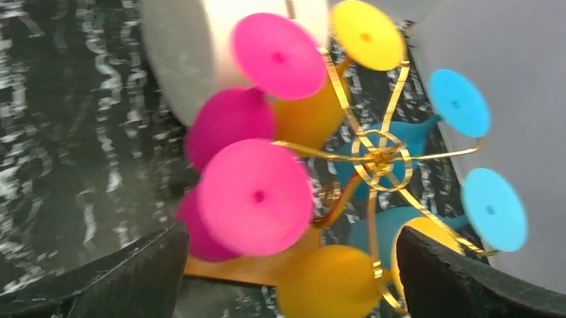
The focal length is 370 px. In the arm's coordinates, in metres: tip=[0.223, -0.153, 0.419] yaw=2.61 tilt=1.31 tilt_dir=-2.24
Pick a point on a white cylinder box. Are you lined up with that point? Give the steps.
White cylinder box: pixel (208, 24)
Spot straight below the gripper: (152, 308)
Error right in the picture ≈ -0.016 m, ignoring height (the point only appears right of the landing spot because of the viewpoint)
Error up in the picture ≈ 0.269 m
Picture right, in the arm's axes = (cos(yaw), sin(yaw)) = (cos(2.61), sin(2.61)) = (-0.862, 0.507)
Picture up, in the arm's axes = (-sin(yaw), cos(yaw)) = (-0.507, -0.862)
Move = error right · picture right + error up · picture up = -0.016 · (-0.862, 0.507) + 0.269 · (-0.507, -0.862) = (-0.123, -0.240) m
Target = tip + move = (0.223, -0.153) + (-0.123, -0.240) = (0.100, -0.393) m
Distance to move = √((-0.123)² + (-0.240)²) = 0.270 m
Lined up (within 0.02 m)? 0.270 ≥ 0.02, so no
